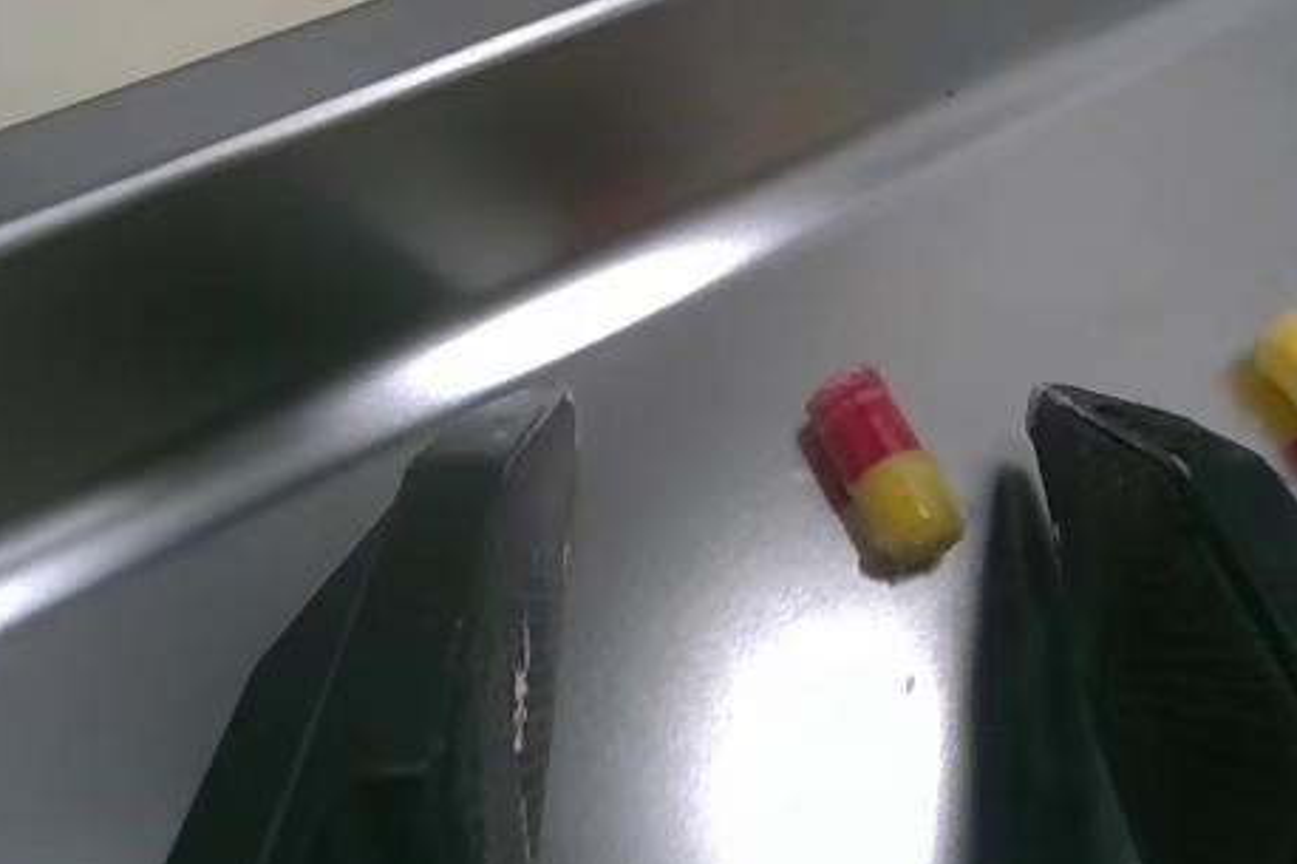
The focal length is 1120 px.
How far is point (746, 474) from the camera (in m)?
0.10
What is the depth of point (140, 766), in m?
0.09
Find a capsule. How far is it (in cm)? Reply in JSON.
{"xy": [901, 514], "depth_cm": 9.9}
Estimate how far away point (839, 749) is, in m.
0.09
